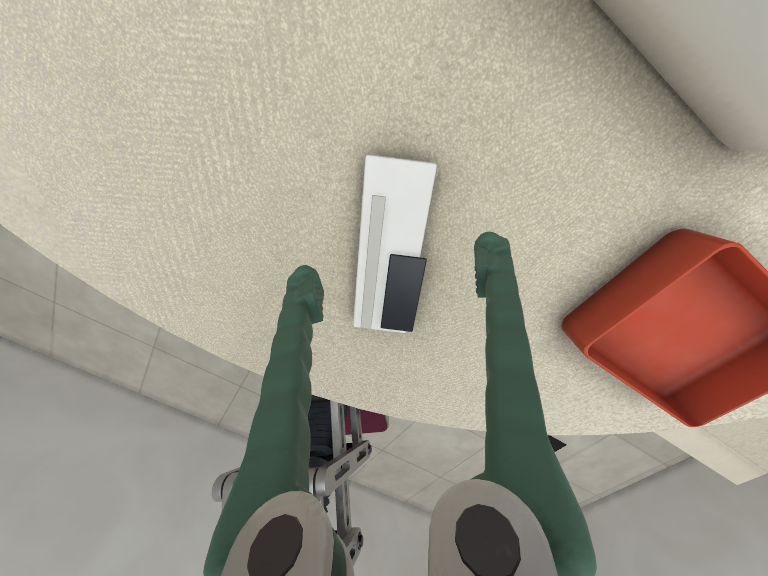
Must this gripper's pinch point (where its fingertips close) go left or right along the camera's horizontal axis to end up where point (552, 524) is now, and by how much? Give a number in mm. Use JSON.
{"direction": "right", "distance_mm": 20}

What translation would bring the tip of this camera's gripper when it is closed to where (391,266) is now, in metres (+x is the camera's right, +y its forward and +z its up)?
(0.000, 0.068, 0.005)

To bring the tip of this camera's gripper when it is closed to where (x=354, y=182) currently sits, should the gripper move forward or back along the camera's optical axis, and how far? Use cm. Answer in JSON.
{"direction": "forward", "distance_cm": 5.7}

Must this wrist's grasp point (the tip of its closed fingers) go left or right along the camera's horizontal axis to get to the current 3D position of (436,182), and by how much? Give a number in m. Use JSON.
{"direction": "right", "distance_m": 0.037}

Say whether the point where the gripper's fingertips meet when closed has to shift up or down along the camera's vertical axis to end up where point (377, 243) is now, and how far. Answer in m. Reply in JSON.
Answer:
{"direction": "up", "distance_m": 0.025}

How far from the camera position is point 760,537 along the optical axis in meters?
1.218

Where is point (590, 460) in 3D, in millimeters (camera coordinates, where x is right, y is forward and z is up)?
(1204, 1579, -1006)

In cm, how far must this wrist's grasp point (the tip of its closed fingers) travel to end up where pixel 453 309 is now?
13.3

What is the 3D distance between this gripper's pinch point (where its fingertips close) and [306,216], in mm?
117

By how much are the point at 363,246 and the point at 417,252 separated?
4.7 centimetres

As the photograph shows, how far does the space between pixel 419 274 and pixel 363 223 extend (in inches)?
2.62

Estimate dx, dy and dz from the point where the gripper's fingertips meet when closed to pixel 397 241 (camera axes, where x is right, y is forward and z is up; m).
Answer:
(0.005, 0.060, 0.026)

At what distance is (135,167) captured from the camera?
232 mm

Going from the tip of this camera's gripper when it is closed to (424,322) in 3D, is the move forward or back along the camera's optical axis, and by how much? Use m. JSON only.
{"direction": "forward", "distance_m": 0.119}

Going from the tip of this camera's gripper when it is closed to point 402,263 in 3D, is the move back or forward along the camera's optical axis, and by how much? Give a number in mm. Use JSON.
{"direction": "forward", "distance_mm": 66}

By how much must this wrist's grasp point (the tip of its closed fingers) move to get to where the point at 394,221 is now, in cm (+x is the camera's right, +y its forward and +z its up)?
(0.2, 5.2, 4.2)

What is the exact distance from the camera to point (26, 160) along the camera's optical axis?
234mm

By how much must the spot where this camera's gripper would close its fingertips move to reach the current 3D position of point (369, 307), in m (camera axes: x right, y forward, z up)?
(-0.021, 0.090, -0.033)

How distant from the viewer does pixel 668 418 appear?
0.340m

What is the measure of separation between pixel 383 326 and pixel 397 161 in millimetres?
150
